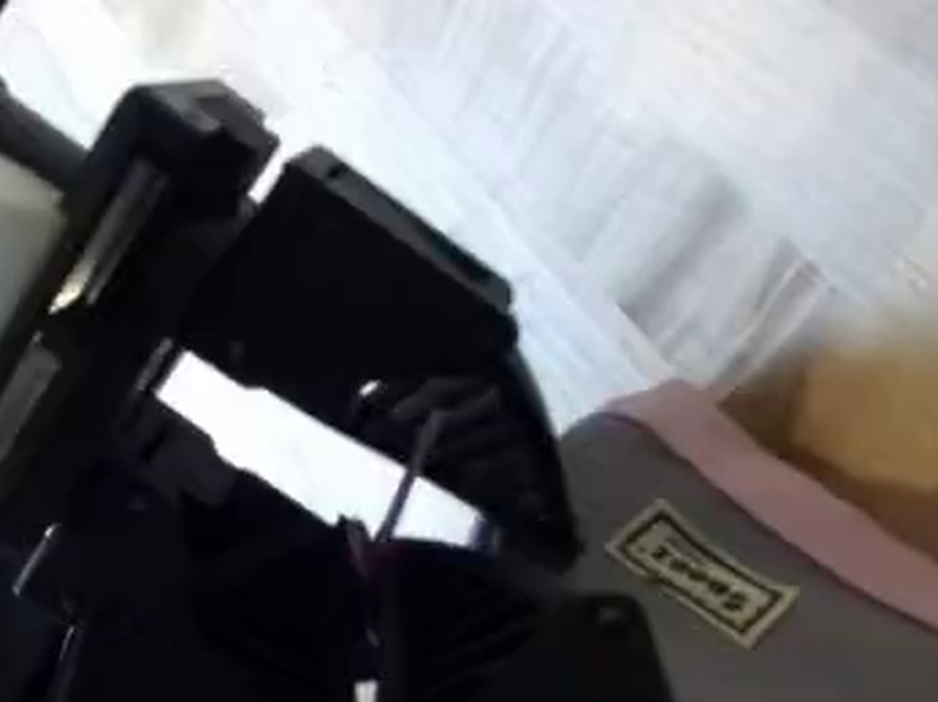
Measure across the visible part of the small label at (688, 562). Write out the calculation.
Physical size ≈ 3.8 cm
Edge pixels: (630, 523), (776, 622)
Apparent size = sqrt((776 - 630)^2 + (622 - 523)^2) = 176 px
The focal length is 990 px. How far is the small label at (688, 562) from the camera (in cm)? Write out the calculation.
Depth = focal length * physical size / apparent size = 990 * 3.8 / 176 = 21.4 cm
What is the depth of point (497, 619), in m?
0.147
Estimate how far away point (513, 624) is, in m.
0.144
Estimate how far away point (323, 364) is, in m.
0.178
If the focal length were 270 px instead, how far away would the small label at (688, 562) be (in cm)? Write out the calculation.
Depth = focal length * physical size / apparent size = 270 * 3.8 / 176 = 5.8 cm
